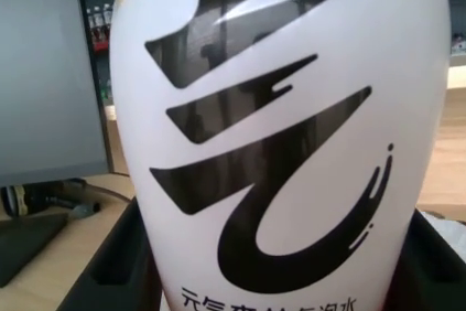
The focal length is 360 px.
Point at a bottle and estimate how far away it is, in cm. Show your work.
Pixel: (278, 228)
Edges: (133, 181), (422, 181)
Size in pixels = 422 - 133 = 289 px
Actual size ~ 5.8 cm
Distance = focal length * actual size / size in pixels = 360 * 5.8 / 289 = 7.2 cm
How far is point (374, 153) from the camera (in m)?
0.062
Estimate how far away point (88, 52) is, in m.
0.416
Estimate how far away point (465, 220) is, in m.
0.417
